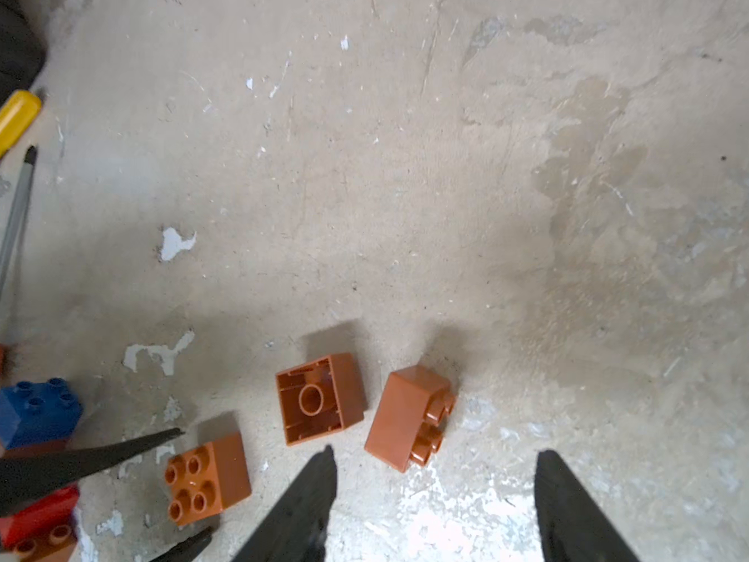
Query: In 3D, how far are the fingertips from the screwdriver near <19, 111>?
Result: approximately 436 mm
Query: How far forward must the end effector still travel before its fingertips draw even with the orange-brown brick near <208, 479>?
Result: approximately 61 mm
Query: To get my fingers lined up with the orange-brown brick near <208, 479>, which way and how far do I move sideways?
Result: 115 mm left
